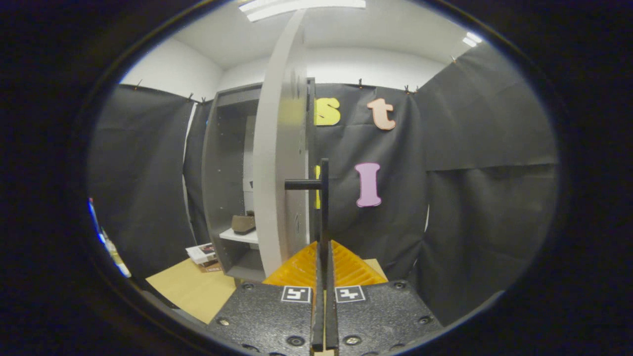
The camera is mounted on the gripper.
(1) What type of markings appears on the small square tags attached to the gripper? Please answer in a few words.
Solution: Black-and-white fiducial patterns
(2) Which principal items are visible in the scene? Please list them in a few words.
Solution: Cabinet, coloured letters, dark curtains, gripper, ceiling lights
(3) I wonder if the white shelf at (239, 236) is further away from the camera than pixel (320, 151). (yes/no)
Solution: no
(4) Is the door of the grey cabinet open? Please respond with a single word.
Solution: Yes
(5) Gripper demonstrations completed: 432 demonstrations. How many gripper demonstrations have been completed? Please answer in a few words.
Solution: 432 demonstrations
